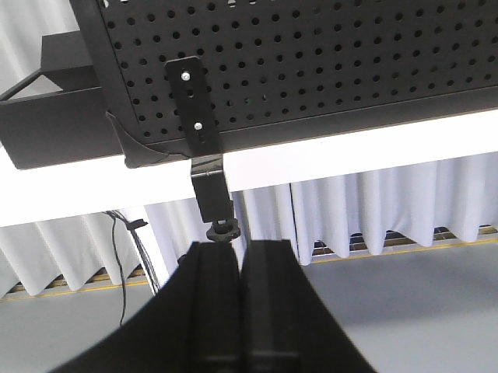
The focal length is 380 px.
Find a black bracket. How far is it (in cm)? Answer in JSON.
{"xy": [184, 71], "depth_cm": 32.1}
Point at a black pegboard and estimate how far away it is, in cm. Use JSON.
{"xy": [288, 60], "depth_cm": 31.9}
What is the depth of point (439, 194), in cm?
126.0
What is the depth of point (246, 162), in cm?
35.8
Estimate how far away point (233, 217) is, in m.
0.372
